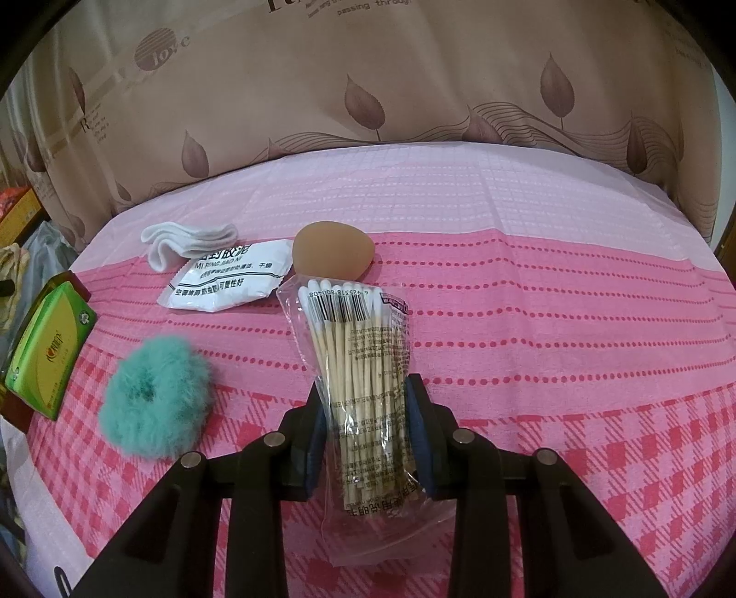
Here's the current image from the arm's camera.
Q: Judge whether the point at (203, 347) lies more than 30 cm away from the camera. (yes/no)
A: No.
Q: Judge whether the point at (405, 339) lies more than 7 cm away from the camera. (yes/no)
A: Yes.
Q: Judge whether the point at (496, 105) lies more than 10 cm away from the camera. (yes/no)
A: Yes.
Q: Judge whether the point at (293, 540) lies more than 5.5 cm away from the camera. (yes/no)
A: Yes.
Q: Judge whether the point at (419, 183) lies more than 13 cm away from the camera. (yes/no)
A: Yes.
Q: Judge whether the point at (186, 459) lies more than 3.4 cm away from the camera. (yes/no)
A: Yes.
